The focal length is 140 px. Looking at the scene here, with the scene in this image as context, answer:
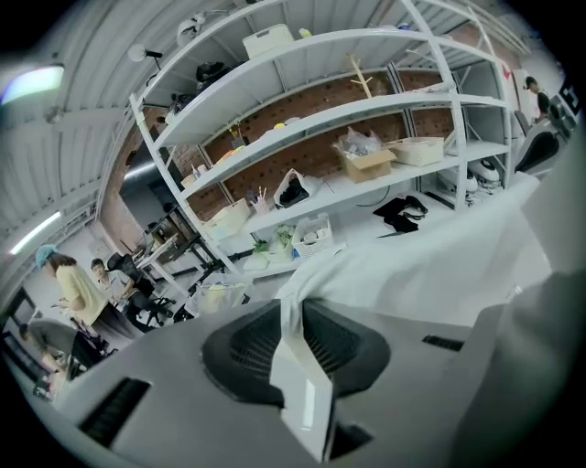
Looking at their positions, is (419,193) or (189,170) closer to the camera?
(419,193)

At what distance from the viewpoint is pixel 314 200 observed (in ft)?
2.591

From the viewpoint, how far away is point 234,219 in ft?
2.903

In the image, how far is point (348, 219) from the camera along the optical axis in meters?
1.253

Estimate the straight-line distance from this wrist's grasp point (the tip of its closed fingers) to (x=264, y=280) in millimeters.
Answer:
1232

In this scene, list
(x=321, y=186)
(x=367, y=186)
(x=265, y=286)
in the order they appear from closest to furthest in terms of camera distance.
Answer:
(x=367, y=186)
(x=321, y=186)
(x=265, y=286)

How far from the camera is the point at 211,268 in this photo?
174.3 centimetres

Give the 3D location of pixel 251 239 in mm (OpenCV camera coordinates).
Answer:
(-535, 78, 1720)

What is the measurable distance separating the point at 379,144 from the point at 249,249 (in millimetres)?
1767

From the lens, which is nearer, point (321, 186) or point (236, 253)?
point (321, 186)

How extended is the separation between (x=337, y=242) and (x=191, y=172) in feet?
5.661

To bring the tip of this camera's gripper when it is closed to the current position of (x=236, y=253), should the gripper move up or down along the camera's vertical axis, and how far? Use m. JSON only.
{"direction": "down", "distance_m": 0.241}

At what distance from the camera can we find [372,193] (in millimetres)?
1278

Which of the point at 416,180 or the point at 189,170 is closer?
the point at 416,180

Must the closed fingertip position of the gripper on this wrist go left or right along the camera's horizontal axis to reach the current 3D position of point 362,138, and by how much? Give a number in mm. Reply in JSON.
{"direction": "right", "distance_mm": 416}

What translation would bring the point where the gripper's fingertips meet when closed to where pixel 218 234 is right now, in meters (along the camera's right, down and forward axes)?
(-0.515, -0.043, 0.759)

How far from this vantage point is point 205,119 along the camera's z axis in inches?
27.76

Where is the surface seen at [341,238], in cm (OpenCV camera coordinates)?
(39.0, 4.2, 109.3)

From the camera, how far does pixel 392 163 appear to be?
31.32 inches

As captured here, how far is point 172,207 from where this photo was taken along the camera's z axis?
108.3 cm

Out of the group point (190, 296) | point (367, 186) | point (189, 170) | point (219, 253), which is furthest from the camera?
point (190, 296)

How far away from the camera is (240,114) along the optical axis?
934 millimetres

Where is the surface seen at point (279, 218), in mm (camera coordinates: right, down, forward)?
(-84, -94, 855)

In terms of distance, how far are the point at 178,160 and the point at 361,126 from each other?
1.998 meters

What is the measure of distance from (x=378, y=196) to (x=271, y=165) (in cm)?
114.0

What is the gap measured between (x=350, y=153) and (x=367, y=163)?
20.1 centimetres

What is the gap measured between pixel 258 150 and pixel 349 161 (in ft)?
1.615
